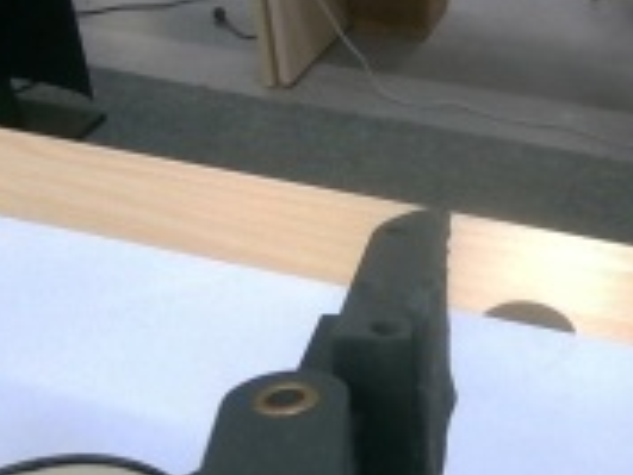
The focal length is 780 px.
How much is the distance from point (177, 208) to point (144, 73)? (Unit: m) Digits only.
1.61
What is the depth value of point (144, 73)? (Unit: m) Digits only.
2.00
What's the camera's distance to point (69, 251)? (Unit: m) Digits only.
0.42
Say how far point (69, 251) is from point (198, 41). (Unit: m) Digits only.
1.79
